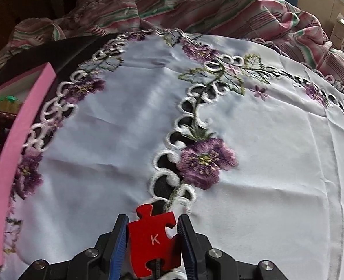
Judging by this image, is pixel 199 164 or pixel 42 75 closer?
pixel 199 164

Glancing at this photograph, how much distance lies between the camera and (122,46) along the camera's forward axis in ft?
0.97

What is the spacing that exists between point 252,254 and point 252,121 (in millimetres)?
145

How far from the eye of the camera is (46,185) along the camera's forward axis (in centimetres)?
13.9

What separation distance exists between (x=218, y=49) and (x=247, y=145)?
8.35 inches

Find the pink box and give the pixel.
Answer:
(12,154)

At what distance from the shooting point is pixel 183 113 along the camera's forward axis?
19.8cm

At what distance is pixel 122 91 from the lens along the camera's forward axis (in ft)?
0.71

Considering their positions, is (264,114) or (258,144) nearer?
(258,144)

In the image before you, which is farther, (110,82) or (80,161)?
(110,82)

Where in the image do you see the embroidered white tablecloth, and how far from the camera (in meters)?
(258, 148), 0.178 meters

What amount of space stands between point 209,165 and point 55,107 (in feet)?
0.68

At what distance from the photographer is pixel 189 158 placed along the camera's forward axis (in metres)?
0.17

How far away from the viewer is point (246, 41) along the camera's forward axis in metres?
0.32

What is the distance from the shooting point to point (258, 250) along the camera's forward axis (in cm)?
11.7

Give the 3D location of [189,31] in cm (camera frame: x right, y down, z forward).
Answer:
(6.1, -32.6, 46.2)

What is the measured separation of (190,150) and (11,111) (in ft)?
0.71

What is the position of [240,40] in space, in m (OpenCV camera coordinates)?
(0.149, -0.216, 0.317)

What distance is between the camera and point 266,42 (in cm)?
33.1
